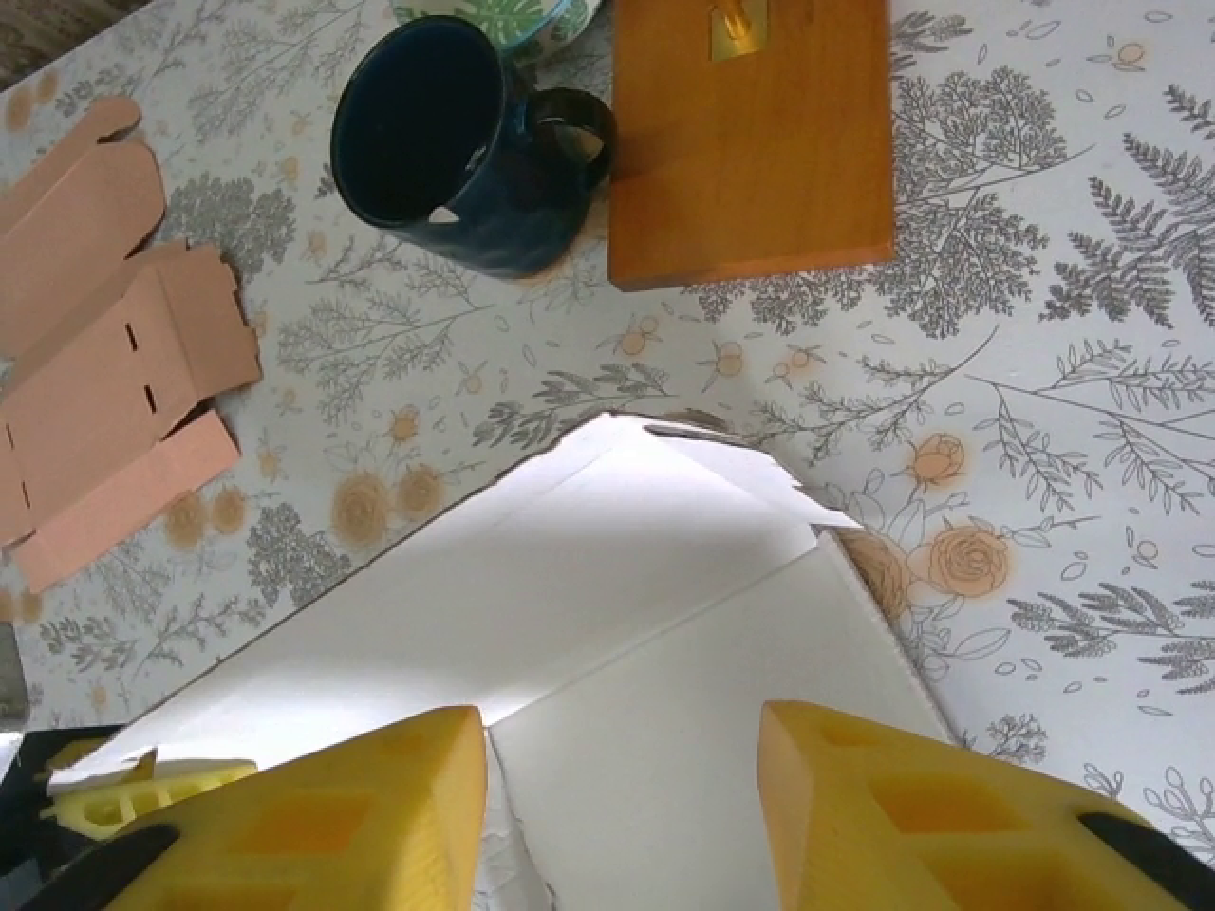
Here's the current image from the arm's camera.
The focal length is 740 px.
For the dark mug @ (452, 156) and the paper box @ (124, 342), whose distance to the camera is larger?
The paper box
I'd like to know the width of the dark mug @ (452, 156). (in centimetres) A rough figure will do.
8 centimetres
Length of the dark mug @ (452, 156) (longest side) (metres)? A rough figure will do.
0.12 metres
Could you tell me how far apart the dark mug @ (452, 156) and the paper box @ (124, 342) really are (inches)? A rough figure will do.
11 inches
